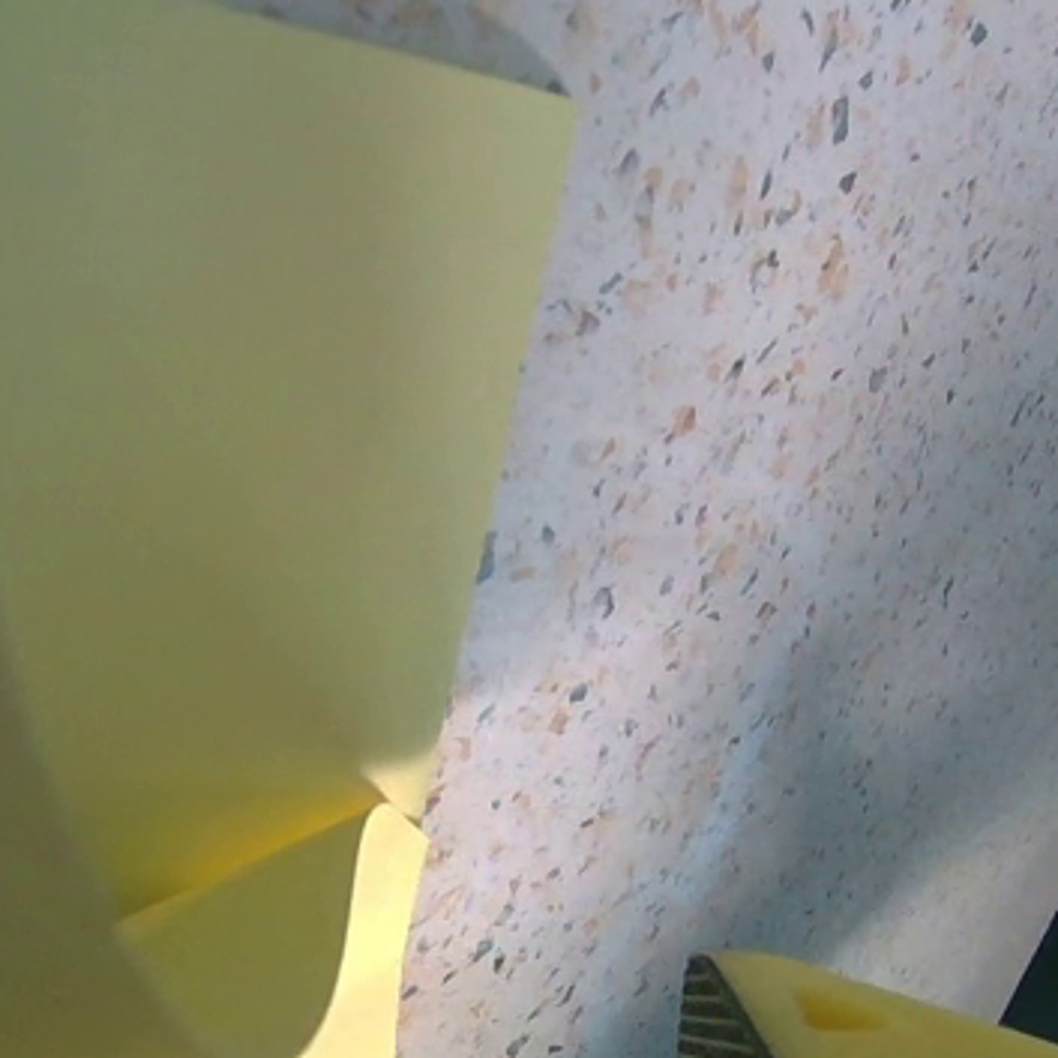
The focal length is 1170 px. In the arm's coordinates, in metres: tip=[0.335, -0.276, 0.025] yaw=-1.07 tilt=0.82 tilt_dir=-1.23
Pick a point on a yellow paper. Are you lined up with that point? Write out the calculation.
Yellow paper: at (67, 319)
Going straight down, the gripper lands at: (342, 907)
Error right in the picture ≈ -0.013 m
Error up in the picture ≈ 0.057 m
Picture right, in the arm's axes = (cos(yaw), sin(yaw)) = (cos(-1.07), sin(-1.07)) = (0.480, -0.877)
Picture up, in the arm's axes = (-sin(yaw), cos(yaw)) = (0.877, 0.480)
Move = error right × picture right + error up × picture up = -0.013 × (0.480, -0.877) + 0.057 × (0.877, 0.480) = (0.044, 0.039) m
Target = tip + move = (0.335, -0.276) + (0.044, 0.039) = (0.379, -0.237) m
Distance to move = √(0.044² + 0.039²) = 0.059 m
Lined up (within 0.02 m)? 0.059 ≥ 0.02, so no
